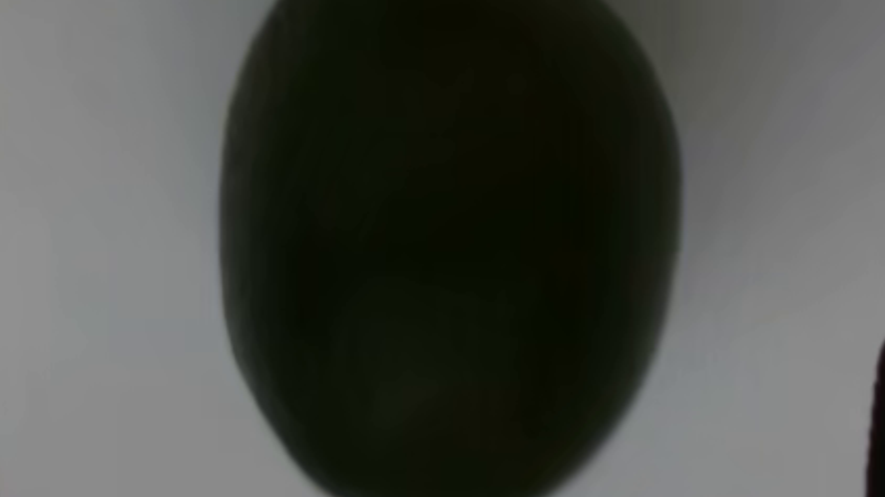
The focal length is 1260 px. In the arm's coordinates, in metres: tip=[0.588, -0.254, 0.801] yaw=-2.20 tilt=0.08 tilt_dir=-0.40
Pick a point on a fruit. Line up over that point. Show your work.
Fruit: pixel (449, 233)
Spot straight below the gripper: (425, 291)
Offset right in the picture ≈ 0.003 m
Offset up in the picture ≈ 0.006 m
Picture right, in the arm's axes = (cos(yaw), sin(yaw)) = (cos(-2.20), sin(-2.20)) = (-0.589, -0.808)
Picture up, in the arm's axes = (-sin(yaw), cos(yaw)) = (0.808, -0.589)
Move = offset right × picture right + offset up × picture up = 0.003 × (-0.589, -0.808) + 0.006 × (0.808, -0.589) = (0.003, -0.006) m
New position = tip + move = (0.588, -0.254) + (0.003, -0.006) = (0.591, -0.260) m
Distance to move = √(0.003² + (-0.006)²) = 0.007 m
Lined up already (within 0.02 m)? 0.007 < 0.02, so yes
